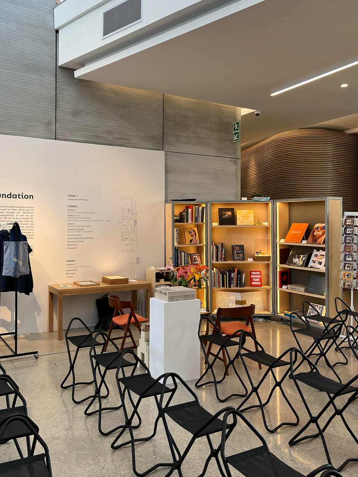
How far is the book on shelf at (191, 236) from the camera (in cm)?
765.2
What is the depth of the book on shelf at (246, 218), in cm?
766.0
